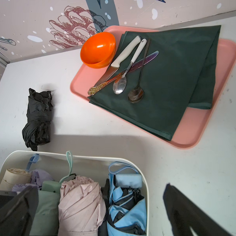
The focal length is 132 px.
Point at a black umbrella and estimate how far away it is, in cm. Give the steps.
Pixel: (37, 118)
Opposite edges: (27, 119), (51, 121)
Apparent size = √((51 - 27)² + (121 - 119)²) = 24 px
True size ≈ 7.1 cm
Depth = focal length · true size / apparent size = 132 · 7.1 / 24 = 39.0 cm
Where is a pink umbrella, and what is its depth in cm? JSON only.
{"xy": [81, 201], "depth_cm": 21.8}
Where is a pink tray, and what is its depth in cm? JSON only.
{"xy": [196, 133], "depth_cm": 27.7}
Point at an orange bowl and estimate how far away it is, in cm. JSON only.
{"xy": [98, 50], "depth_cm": 42.0}
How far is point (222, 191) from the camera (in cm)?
23.6
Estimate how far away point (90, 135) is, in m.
0.37
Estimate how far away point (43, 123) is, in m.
0.40
